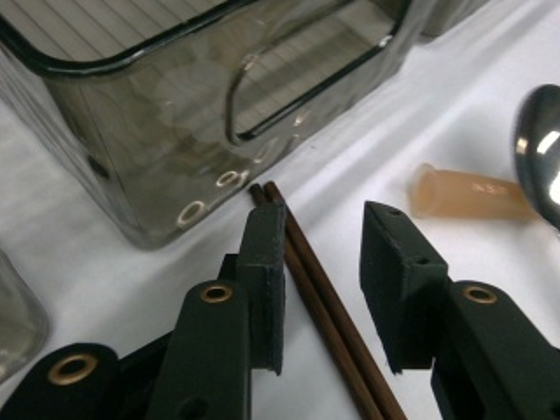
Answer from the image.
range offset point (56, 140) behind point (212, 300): 3.7 cm
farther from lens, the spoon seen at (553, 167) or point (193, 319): the spoon seen at (553, 167)
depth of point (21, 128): 14.2 cm
